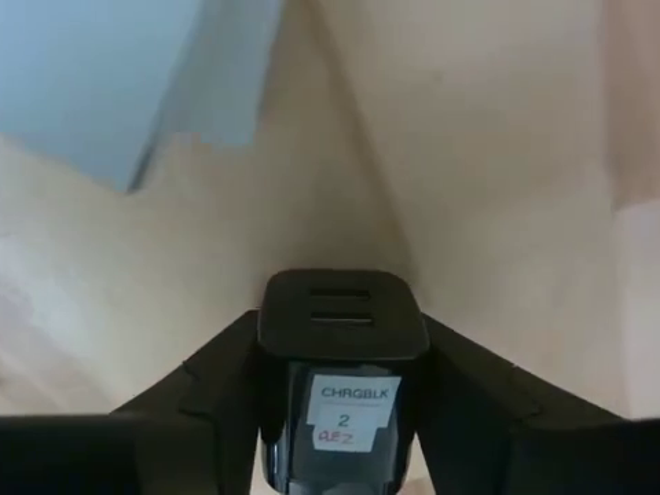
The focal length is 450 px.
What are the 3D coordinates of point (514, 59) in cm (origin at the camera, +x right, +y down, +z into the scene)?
(3.2, -3.3, 8.1)

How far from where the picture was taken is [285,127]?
8.4 centimetres

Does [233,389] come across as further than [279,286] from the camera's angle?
No

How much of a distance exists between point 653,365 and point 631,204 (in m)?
0.05

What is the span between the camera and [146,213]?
90 mm

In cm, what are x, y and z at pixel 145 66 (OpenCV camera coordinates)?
(-1.9, -1.9, 4.4)

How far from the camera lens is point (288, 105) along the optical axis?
82 millimetres

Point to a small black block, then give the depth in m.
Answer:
(344, 330), 0.084 m

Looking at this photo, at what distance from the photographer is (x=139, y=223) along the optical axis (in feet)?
0.30

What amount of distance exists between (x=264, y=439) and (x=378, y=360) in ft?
0.10

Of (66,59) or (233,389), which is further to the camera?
(233,389)

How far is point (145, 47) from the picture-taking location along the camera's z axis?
4.4 cm

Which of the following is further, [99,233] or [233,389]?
[99,233]

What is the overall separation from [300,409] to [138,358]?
52 millimetres

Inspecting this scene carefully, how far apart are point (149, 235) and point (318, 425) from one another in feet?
0.17

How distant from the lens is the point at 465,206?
0.313ft

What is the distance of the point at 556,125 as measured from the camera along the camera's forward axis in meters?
0.09

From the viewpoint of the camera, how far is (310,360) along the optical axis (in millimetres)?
78
